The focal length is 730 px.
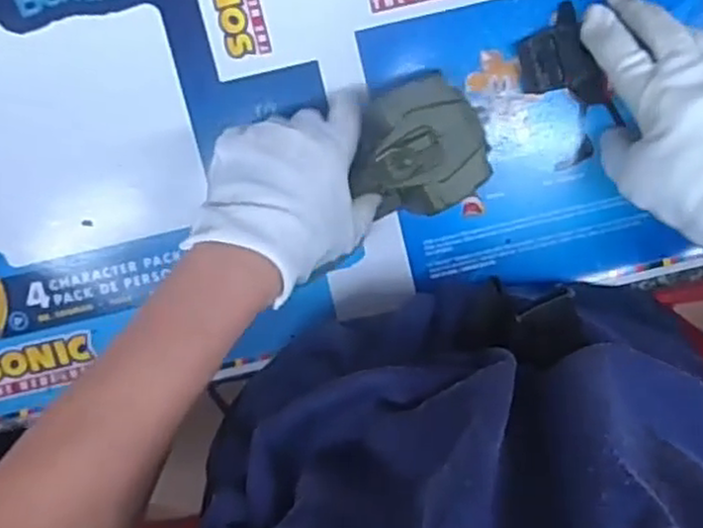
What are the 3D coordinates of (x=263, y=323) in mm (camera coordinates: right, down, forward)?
(-61, 43, 550)

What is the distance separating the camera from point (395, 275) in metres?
0.525

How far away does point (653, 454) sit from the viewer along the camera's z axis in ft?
0.887

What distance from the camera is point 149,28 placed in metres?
0.501

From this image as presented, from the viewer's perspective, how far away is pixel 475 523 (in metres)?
0.222

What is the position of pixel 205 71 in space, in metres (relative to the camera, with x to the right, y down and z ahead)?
(-0.097, -0.133, 0.505)

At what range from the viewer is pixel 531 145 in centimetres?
50.3

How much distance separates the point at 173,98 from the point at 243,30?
0.067m

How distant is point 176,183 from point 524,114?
0.248 meters

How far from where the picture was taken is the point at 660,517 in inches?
8.43

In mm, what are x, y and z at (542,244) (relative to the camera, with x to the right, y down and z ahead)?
(141, -15, 517)

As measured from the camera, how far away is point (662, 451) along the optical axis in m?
0.277

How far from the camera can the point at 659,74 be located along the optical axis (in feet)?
1.343

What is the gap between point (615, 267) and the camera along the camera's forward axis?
515mm
